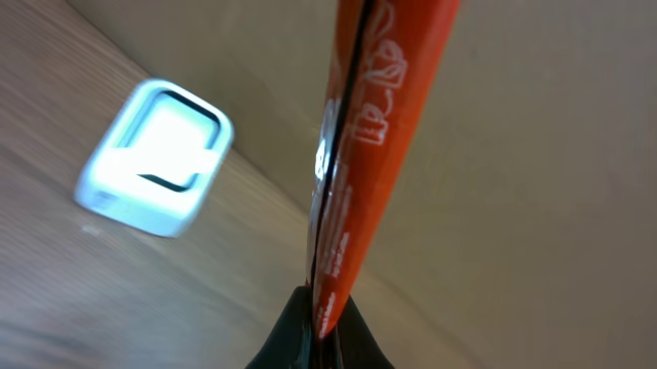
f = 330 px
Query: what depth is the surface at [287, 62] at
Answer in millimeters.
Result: Approximately 322 millimeters.
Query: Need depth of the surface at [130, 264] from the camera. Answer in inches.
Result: Approximately 12.0 inches.
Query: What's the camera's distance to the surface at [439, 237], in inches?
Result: Approximately 15.4 inches.
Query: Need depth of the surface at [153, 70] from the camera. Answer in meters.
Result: Approximately 0.395 meters.
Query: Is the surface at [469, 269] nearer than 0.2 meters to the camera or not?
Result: Nope.
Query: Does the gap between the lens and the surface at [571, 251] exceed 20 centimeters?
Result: Yep.
